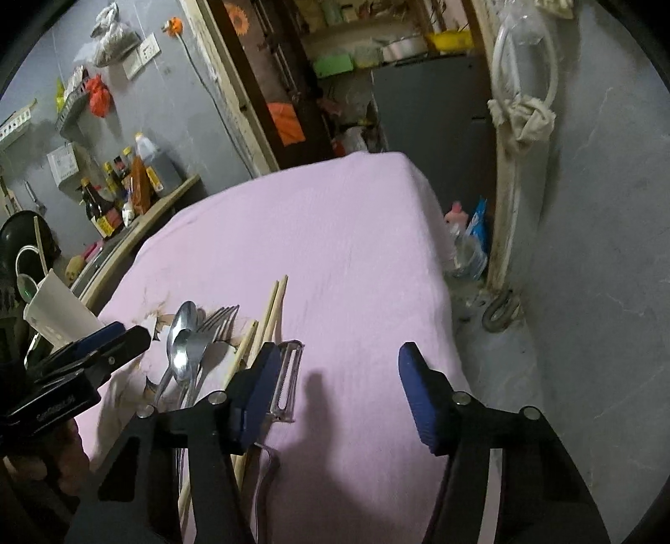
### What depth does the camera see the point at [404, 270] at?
0.18 m

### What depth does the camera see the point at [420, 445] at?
0.10 m

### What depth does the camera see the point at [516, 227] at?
0.67 m

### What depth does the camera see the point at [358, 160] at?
0.33 m

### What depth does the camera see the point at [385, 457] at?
0.10 m

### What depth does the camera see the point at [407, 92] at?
0.73 m

